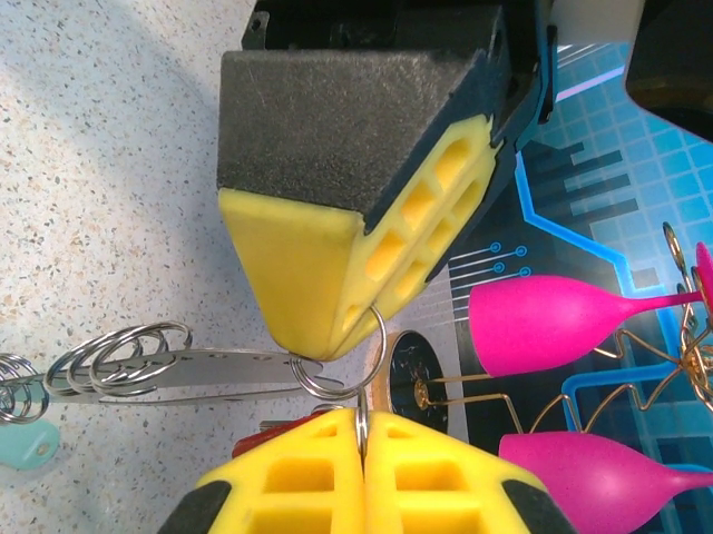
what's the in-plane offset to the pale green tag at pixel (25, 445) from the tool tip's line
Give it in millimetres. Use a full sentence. You point straight at the pale green tag at pixel (25, 445) after moving 165mm left and 98mm down.
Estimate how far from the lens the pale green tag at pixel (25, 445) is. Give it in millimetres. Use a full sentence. The distance from the camera to the pale green tag at pixel (25, 445) is 211mm.
